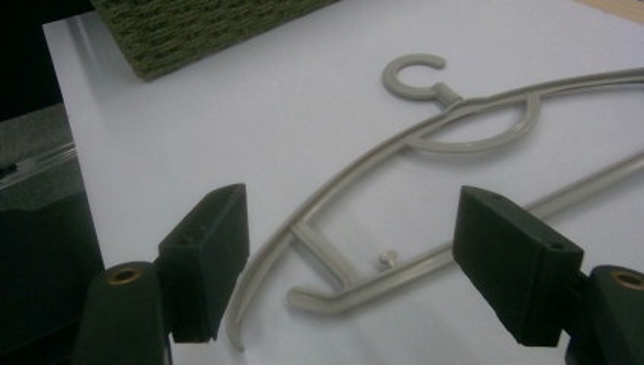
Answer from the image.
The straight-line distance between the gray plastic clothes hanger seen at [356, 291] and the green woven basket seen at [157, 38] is 286 mm.
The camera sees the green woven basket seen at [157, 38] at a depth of 305 mm.
